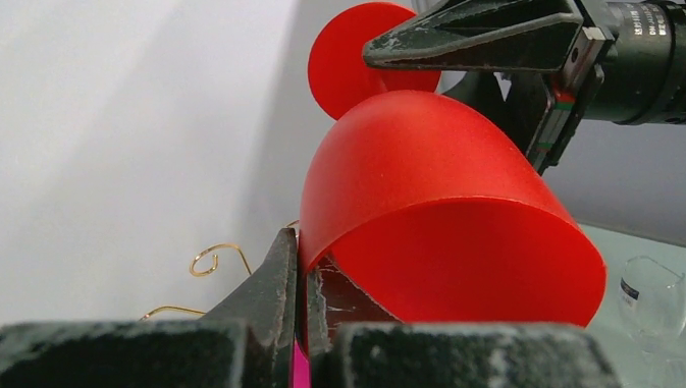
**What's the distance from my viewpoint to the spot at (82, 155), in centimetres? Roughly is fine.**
Depth: 61 centimetres.

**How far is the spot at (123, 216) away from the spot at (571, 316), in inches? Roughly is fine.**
That's roughly 27 inches.

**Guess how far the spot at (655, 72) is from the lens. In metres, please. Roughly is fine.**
The spot at (655, 72) sits about 0.20 metres away.

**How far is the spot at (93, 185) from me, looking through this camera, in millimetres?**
Roughly 629 millimetres.

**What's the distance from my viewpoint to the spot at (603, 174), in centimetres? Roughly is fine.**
Somewhere near 89 centimetres.

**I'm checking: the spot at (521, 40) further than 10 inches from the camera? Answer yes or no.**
no

